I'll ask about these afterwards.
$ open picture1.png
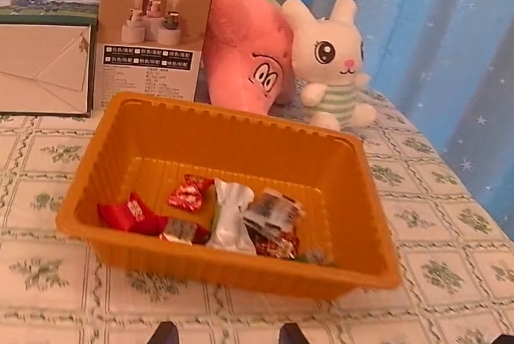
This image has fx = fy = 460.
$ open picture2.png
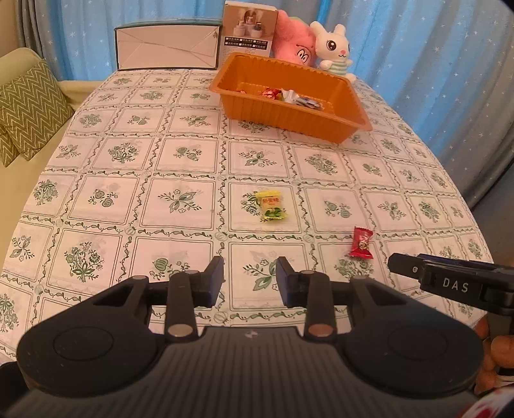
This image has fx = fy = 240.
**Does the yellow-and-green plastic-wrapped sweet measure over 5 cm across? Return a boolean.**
False

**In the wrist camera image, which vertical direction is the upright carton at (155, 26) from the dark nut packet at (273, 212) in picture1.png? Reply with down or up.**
Up.

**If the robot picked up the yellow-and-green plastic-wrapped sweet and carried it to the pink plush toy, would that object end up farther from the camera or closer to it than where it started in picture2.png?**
Farther.

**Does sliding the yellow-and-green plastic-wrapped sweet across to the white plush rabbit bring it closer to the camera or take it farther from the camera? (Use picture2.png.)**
Farther.

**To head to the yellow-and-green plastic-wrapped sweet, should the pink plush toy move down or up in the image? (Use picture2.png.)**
Down.

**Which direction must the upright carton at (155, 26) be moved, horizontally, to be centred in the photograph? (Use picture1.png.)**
Right.

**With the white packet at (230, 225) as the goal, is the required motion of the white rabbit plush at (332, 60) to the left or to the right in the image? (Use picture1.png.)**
Left.

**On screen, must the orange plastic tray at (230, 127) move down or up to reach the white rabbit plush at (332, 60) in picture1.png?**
Up.

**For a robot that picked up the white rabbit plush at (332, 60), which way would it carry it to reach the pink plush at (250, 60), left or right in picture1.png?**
Left.

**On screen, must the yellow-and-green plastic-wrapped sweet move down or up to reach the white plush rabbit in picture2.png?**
Up.

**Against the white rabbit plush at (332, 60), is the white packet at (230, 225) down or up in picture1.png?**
Down.

